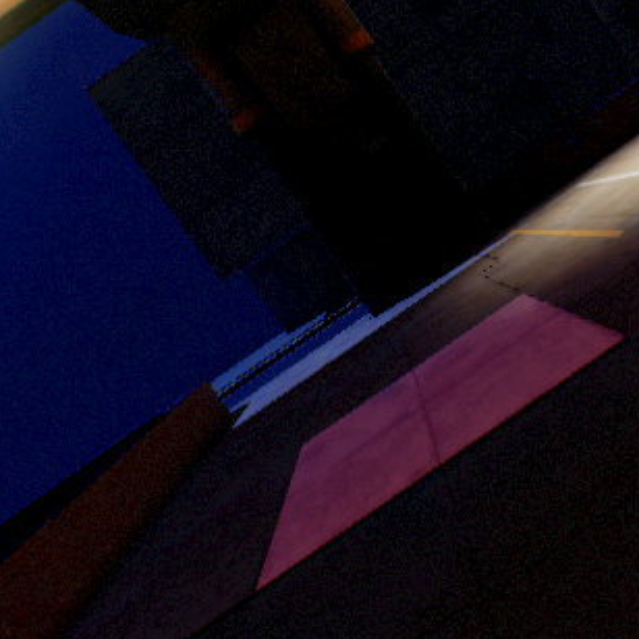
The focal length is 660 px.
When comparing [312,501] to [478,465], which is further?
[312,501]

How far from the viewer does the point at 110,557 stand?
334 inches

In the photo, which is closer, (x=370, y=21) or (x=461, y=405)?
(x=461, y=405)

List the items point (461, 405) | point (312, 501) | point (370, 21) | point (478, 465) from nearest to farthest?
point (478, 465)
point (461, 405)
point (312, 501)
point (370, 21)

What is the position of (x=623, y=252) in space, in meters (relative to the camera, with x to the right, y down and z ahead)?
(2.89, -0.64, 6.02)

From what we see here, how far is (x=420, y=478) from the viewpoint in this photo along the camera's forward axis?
450 centimetres

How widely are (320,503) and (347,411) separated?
229 cm

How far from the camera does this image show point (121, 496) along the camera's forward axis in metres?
9.41

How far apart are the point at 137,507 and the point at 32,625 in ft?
9.13

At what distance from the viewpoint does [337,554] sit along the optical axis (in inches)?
169

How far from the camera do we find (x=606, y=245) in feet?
21.7

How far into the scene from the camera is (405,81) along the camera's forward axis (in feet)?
76.2

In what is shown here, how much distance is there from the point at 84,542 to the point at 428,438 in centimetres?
500

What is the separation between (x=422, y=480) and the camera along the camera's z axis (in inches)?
177

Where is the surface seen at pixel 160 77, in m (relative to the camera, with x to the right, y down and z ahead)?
(-5.66, -8.81, 23.94)

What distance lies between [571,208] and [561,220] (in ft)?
1.86

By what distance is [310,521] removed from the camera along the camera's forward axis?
17.0ft

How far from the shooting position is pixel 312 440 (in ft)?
24.6

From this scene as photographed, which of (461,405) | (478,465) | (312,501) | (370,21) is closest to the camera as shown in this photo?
(478,465)

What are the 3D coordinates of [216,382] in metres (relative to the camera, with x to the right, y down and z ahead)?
(-4.54, 2.78, 31.27)

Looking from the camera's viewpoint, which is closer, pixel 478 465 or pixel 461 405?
pixel 478 465

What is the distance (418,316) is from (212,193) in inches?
619

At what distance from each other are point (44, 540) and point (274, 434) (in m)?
2.96
